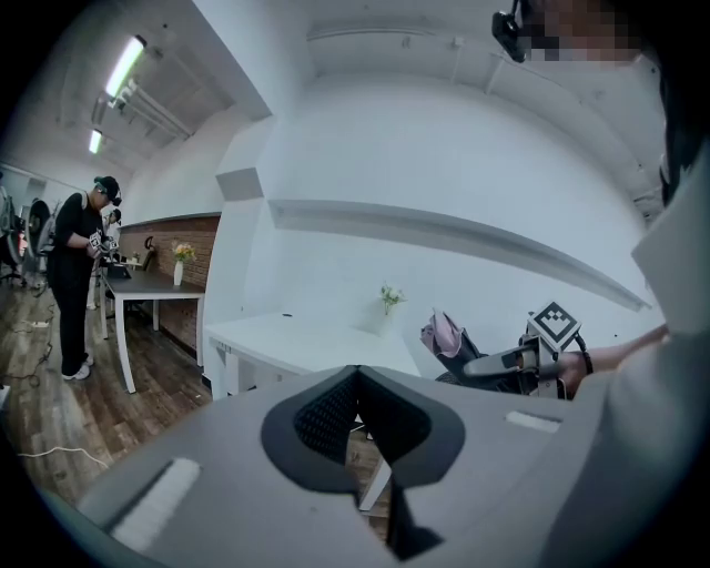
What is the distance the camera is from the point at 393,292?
766mm

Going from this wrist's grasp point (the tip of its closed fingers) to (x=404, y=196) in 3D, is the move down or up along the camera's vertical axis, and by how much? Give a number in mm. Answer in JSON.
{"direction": "up", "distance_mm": 529}

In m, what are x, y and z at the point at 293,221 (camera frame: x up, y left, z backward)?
(0.444, 0.437, -1.120)

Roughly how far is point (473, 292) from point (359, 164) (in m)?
1.04

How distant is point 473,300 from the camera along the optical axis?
35.29 inches

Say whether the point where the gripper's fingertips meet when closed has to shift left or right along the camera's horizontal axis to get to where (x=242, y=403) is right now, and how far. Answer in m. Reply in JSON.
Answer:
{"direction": "left", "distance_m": 0.057}

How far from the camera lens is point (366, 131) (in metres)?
0.90

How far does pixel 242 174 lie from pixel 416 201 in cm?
110.3

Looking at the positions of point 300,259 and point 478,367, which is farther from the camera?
point 300,259

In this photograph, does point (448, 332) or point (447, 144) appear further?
point (447, 144)

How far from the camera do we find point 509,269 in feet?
2.83

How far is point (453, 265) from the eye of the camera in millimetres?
929

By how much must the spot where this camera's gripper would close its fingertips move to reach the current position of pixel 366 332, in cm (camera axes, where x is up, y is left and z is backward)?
(-23.4, -6.3, -84.1)

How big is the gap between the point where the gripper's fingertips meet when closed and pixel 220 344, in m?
0.62

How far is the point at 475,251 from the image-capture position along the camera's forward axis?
90.9cm

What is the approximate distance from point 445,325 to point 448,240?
2.818 ft

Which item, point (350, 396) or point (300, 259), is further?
point (300, 259)

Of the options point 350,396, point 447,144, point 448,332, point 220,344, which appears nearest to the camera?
point 350,396

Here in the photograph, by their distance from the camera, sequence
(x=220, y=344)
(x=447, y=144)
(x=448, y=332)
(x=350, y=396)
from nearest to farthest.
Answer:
(x=350, y=396) < (x=448, y=332) < (x=220, y=344) < (x=447, y=144)

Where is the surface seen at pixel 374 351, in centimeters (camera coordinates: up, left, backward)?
(-28.1, -8.2, -65.9)

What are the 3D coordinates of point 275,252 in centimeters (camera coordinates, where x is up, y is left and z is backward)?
(22.2, 56.7, -112.9)

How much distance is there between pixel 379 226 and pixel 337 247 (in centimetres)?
29.9

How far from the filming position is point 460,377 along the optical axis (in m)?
0.23

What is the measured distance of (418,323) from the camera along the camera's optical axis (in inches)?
37.22

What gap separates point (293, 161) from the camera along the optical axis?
975 mm

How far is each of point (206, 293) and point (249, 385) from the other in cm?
77.5

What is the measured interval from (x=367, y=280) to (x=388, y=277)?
12.8 cm
